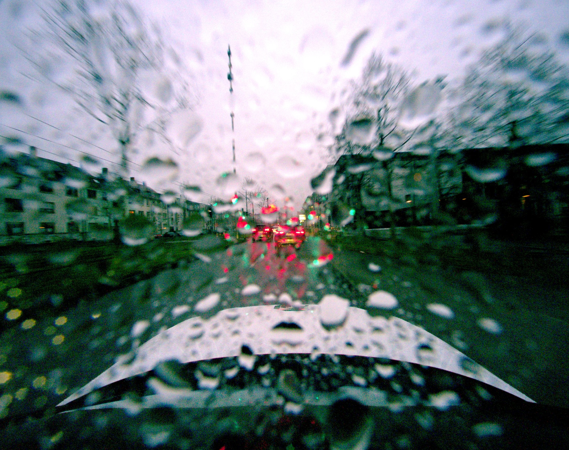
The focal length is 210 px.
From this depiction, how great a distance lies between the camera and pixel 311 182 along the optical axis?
65593mm

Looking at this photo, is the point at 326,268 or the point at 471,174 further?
the point at 471,174

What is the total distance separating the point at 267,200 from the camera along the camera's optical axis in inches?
1913

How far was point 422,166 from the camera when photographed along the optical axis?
11.7 meters

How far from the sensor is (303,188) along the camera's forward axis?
66.1 meters

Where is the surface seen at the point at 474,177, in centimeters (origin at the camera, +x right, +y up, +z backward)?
(1412, 346, -1619)

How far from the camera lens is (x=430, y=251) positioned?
8607 millimetres

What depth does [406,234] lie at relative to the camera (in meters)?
18.7

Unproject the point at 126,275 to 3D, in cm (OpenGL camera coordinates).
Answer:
(-464, -147, -610)

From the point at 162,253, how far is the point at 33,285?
688 centimetres

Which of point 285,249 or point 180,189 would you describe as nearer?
point 285,249

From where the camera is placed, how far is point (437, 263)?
6.52 m

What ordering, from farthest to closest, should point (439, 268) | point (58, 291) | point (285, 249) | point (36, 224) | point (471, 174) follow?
point (36, 224)
point (471, 174)
point (285, 249)
point (439, 268)
point (58, 291)

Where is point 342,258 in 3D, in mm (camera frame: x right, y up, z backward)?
(2261, -1423, -8900)

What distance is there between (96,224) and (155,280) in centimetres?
4789

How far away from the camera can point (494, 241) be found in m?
11.0

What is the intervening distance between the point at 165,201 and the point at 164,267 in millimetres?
65202

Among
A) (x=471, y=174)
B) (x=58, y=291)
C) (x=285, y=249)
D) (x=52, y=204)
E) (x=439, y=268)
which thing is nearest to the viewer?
(x=58, y=291)

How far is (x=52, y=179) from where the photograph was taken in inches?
1324

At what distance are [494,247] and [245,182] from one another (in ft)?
98.5

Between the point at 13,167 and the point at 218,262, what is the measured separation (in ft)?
139

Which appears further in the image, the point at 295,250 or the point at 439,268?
the point at 295,250

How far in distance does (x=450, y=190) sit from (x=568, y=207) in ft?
19.7
